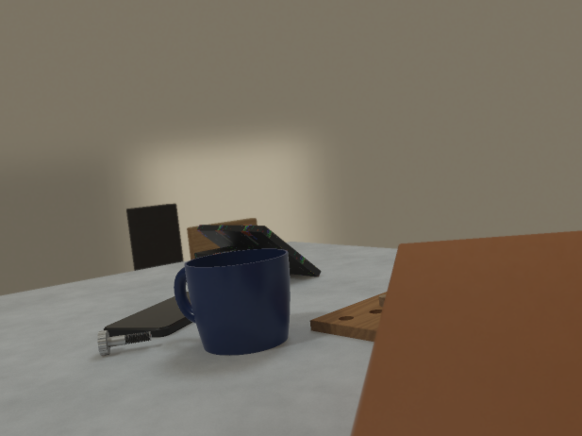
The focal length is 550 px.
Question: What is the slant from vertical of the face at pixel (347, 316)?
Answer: 87 degrees

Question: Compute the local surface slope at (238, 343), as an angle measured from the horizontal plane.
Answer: 80 degrees

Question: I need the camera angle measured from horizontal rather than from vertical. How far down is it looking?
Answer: 4 degrees

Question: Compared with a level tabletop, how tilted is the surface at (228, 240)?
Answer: 41 degrees

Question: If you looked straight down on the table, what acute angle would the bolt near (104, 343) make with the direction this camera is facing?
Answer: 81 degrees

